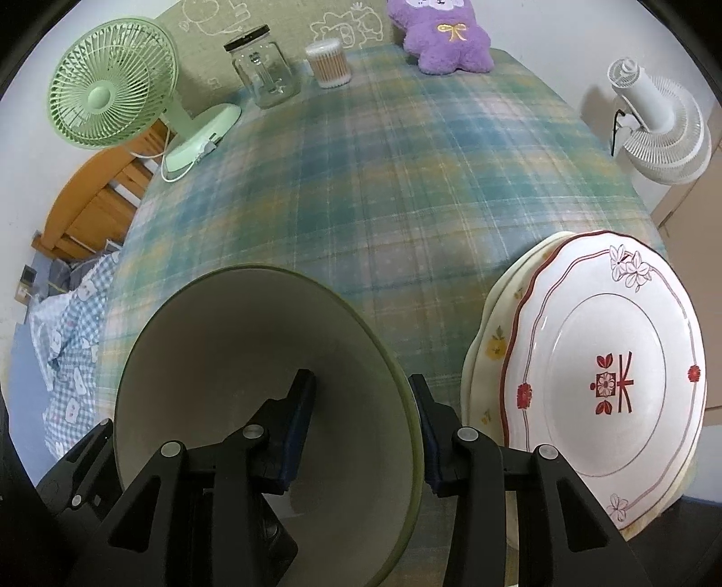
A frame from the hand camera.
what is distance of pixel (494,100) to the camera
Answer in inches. 9.4 inches
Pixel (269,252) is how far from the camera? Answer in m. 0.229 meters
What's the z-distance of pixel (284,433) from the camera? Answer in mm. 77 millimeters
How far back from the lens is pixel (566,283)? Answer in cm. 11.6 centimeters
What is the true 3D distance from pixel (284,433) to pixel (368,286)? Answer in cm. 13.4 centimeters
